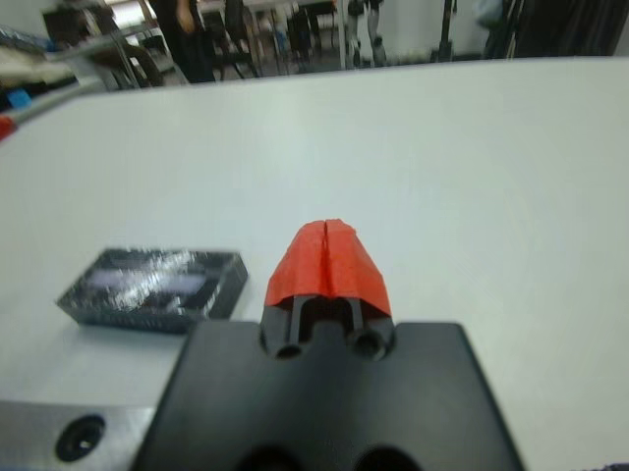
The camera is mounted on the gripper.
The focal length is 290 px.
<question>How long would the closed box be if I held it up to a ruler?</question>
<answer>It comes to about 4.4 inches.</answer>
